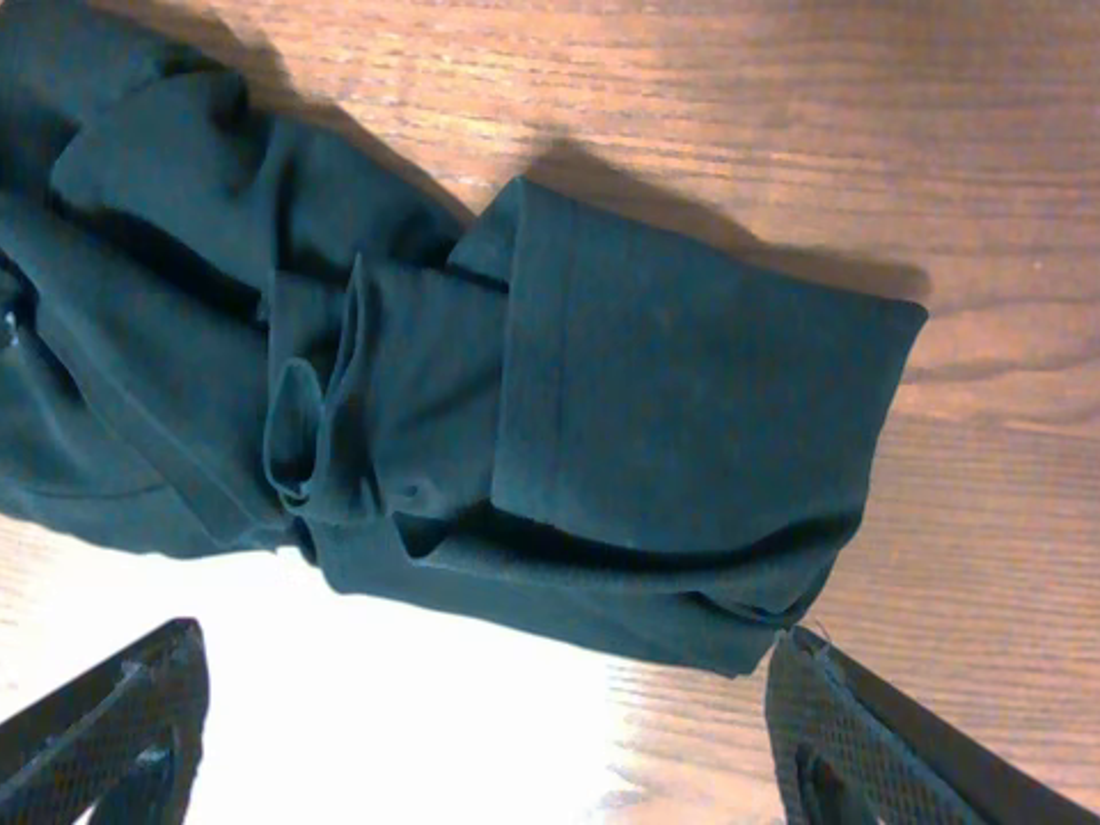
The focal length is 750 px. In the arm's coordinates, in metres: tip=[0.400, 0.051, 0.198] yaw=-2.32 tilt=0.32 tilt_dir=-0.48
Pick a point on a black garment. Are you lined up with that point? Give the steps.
Black garment: at (532, 409)
Going straight down, the gripper lands at: (531, 455)
Gap right in the image ~ 0.000 m
Gap up in the image ~ 0.015 m
Image right, in the arm's axes = (cos(yaw), sin(yaw)) = (cos(-2.32), sin(-2.32)) = (-0.681, -0.732)
Image up, in the arm's axes = (-sin(yaw), cos(yaw)) = (0.732, -0.681)
Move = gap right * image right + gap up * image up = 0.000 * (-0.681, -0.732) + 0.015 * (0.732, -0.681) = (0.011, -0.010) m
Target = tip + move = (0.400, 0.051) + (0.011, -0.010) = (0.411, 0.041) m
Length of the move = sqrt(0.011**2 + (-0.010)**2) = 0.015 m
Lined up (within 0.02 m)? 0.015 < 0.02, so yes
